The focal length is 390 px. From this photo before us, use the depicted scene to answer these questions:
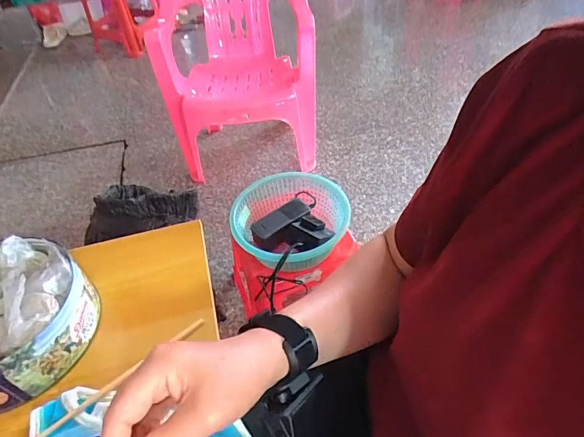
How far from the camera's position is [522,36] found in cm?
198.3

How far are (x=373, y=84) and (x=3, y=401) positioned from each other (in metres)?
1.658

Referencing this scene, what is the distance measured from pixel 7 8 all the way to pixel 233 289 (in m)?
1.831

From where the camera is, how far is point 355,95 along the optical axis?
166.6 cm

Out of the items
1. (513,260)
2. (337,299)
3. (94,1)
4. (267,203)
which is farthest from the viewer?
(94,1)

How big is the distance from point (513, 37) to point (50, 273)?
2.302 m

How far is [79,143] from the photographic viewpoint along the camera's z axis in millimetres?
1477

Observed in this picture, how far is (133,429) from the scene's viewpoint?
0.250m

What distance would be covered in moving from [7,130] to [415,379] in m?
1.762

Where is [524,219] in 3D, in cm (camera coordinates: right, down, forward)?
(13.7, 0.1, 22.9)

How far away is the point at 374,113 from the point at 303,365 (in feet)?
4.571

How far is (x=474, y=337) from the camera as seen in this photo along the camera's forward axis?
0.243 m

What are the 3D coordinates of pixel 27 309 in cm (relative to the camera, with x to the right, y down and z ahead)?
(-26.5, 9.1, 39.0)

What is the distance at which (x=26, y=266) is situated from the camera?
478 millimetres

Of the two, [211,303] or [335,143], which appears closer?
[211,303]

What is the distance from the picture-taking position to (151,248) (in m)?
0.555

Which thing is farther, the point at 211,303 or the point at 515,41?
the point at 515,41

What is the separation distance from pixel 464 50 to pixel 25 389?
2.054 meters

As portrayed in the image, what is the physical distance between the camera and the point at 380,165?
1.353 meters

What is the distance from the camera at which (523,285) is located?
0.741 ft

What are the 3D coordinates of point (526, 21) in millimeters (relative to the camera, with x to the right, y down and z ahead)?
(1248, -1052, 2071)

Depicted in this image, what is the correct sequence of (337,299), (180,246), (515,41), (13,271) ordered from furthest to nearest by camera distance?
(515,41) > (180,246) > (13,271) > (337,299)

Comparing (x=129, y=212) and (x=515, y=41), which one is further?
(x=515, y=41)
